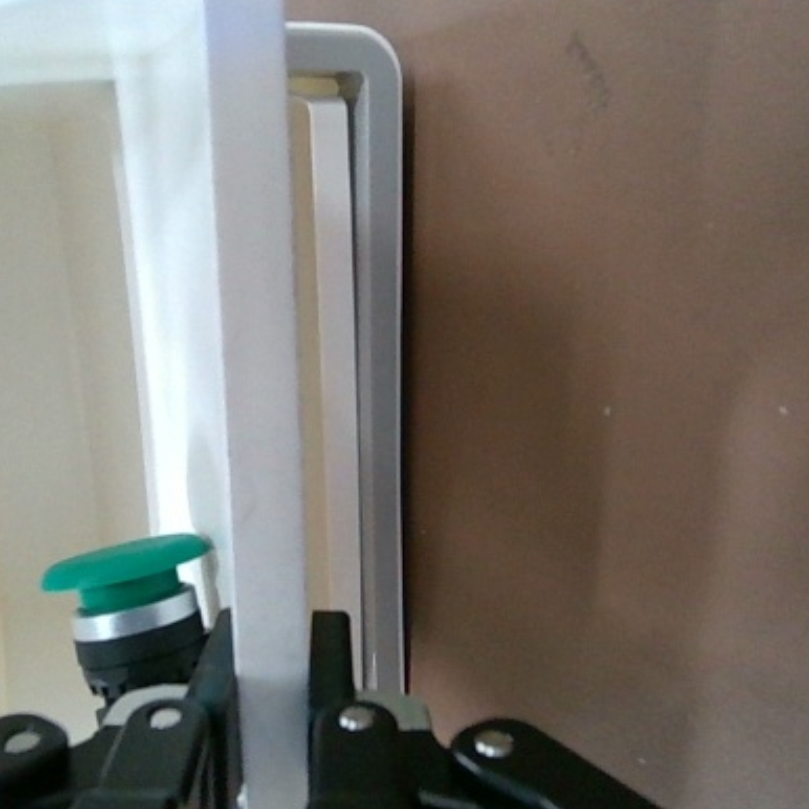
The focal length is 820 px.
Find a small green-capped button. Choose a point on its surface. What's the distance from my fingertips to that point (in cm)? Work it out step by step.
Where the fingertips would meet: pixel (282, 687), depth ≈ 16.4 cm
Small green-capped button: pixel (128, 575), depth ≈ 16.5 cm
Forward = object depth − fingertip depth = 16.5 − 16.4 = 0.1 cm
Right of the fingertips ≈ -3.1 cm
Down from the fingertips ≈ -2.3 cm
Distance = √(forward² + right² + down²) = √(0.1² + (-3.1)² + (-2.3)²) = 3.9 cm
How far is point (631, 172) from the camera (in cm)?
17.0
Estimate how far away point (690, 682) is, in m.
0.171
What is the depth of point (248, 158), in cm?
11.4
